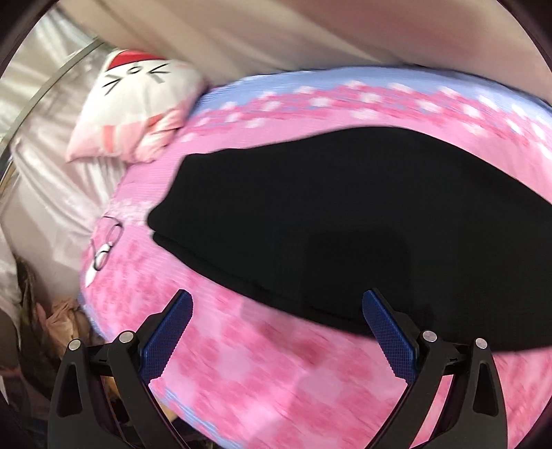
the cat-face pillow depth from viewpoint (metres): 0.39
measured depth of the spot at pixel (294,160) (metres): 0.26
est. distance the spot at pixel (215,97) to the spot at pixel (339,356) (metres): 0.67
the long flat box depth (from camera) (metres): can't see any long flat box
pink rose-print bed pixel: (276,380)
